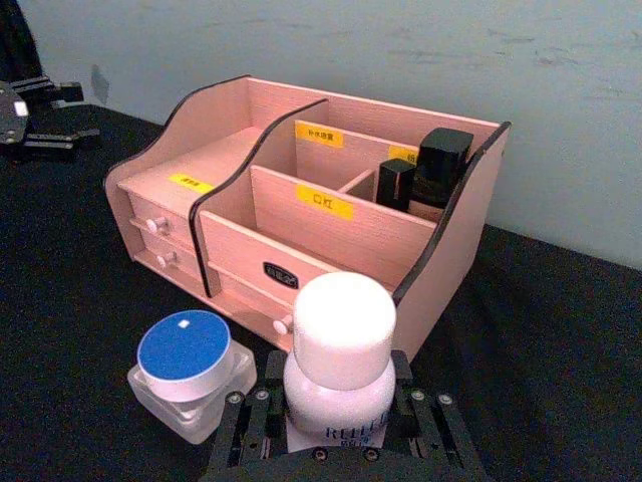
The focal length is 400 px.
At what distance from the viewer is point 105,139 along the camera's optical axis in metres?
0.661

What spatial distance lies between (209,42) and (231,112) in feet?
0.670

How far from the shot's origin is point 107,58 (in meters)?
0.716

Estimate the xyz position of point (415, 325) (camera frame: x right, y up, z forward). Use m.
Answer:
(0.063, -0.055, 0.257)

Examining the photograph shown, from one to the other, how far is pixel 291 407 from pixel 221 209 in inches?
7.83

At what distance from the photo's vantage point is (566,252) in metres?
0.389

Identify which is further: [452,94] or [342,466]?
[452,94]

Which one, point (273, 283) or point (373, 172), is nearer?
point (273, 283)

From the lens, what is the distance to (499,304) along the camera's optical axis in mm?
334

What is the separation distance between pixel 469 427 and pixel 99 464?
0.226 meters

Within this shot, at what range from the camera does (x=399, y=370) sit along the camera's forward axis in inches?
5.80

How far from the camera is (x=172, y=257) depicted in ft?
1.157

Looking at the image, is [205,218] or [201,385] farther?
[205,218]

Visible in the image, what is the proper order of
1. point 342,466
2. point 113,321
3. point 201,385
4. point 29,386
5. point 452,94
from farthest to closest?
point 452,94 > point 113,321 > point 29,386 > point 201,385 > point 342,466

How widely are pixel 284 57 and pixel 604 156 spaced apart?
36.6cm

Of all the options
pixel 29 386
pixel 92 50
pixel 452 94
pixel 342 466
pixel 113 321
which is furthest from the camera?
pixel 92 50

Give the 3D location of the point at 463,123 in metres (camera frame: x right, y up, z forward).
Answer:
(0.115, 0.093, 0.311)

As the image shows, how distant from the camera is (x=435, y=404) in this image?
0.453 ft

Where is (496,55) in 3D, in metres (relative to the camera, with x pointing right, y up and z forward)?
(0.163, 0.170, 0.360)

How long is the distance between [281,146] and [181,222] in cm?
10.6

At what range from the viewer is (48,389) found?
0.272 m

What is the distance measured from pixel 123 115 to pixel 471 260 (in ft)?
2.293

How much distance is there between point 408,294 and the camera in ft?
0.706
